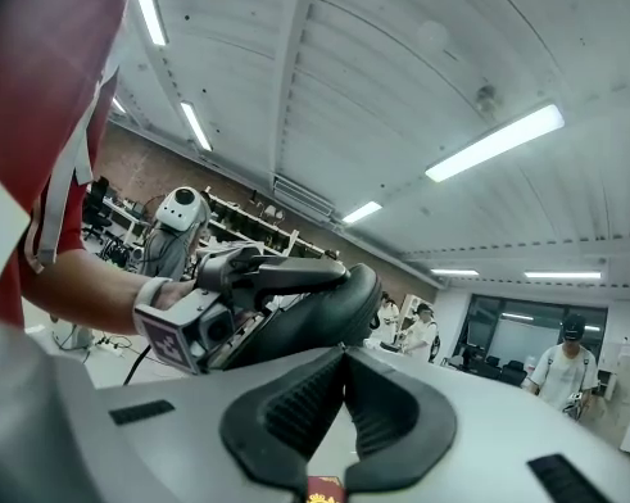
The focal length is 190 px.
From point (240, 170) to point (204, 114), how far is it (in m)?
1.566

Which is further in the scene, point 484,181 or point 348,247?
point 348,247

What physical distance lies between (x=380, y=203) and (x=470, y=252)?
2.184m

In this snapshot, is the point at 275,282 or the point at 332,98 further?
the point at 332,98

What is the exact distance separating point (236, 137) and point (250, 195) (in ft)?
4.678

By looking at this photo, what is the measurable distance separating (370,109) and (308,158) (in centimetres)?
147.3

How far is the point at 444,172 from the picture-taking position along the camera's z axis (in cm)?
139.1

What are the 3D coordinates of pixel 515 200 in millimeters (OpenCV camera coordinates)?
(2262, -611, 1470)

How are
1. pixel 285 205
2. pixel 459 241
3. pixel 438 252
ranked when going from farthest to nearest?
pixel 285 205, pixel 438 252, pixel 459 241

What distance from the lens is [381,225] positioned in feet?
13.035

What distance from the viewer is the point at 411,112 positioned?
1.398 meters

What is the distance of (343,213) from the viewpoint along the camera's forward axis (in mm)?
4336

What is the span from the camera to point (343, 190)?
3.417 metres

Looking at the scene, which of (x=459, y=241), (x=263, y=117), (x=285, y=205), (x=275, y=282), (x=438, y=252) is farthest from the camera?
(x=285, y=205)

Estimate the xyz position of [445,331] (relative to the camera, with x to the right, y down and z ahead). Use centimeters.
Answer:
(344.4, 218.9, 419.7)

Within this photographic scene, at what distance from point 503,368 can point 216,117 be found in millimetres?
7044

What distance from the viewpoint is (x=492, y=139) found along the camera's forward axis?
33.95 inches

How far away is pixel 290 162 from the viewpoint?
3.282 metres

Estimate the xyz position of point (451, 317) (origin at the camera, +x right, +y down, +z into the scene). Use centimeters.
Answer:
(362.4, 181.9, 425.2)

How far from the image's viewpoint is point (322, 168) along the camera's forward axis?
3.048 meters

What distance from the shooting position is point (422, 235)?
3506 millimetres

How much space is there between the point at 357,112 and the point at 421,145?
759mm
